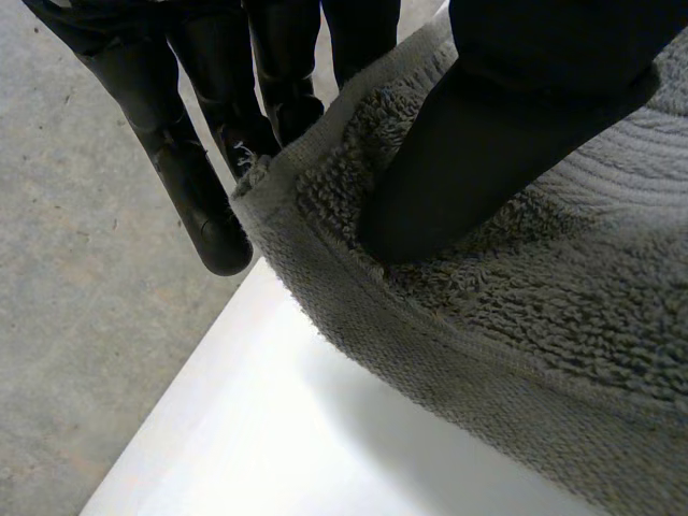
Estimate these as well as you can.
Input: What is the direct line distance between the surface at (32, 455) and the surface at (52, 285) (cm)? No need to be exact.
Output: 18
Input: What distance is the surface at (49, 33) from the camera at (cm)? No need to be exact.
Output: 42
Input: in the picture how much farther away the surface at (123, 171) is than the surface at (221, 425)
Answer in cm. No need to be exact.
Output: 15
